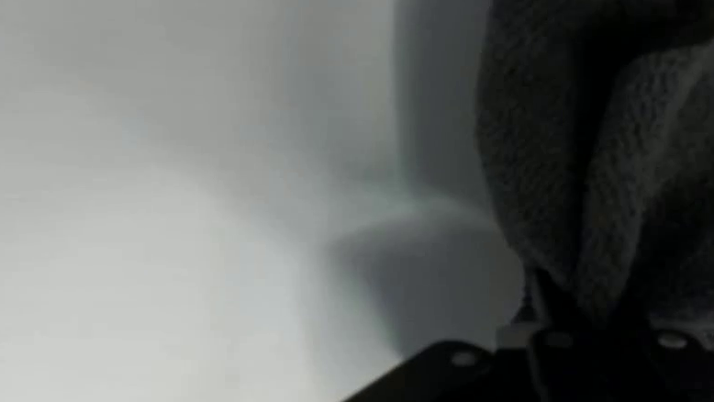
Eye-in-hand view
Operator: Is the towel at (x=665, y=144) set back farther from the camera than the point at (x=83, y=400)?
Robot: no
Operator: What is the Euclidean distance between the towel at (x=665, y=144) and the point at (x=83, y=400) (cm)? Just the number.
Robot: 18.7
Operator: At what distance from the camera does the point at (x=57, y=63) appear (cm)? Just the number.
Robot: 19.8
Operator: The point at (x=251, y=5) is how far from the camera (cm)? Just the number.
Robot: 18.9
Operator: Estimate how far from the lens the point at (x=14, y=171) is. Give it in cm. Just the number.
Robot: 20.6
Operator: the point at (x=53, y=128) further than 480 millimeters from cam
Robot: no
